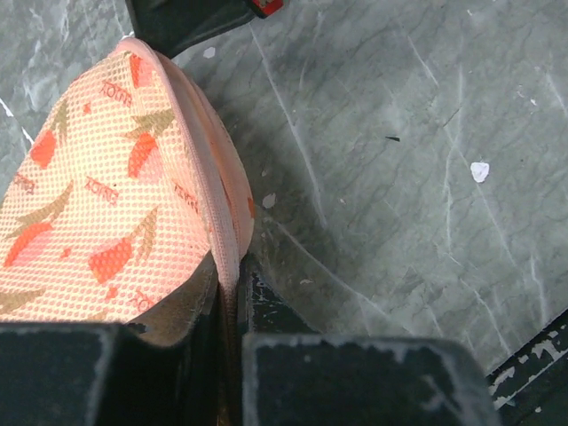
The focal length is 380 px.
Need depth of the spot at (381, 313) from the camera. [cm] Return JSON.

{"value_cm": 19.5}

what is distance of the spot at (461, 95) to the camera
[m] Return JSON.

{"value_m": 0.204}

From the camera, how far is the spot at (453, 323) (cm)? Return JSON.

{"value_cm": 19.2}

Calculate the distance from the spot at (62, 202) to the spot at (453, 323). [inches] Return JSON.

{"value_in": 8.0}

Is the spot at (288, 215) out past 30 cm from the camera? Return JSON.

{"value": false}

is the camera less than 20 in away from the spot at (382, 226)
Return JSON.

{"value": true}

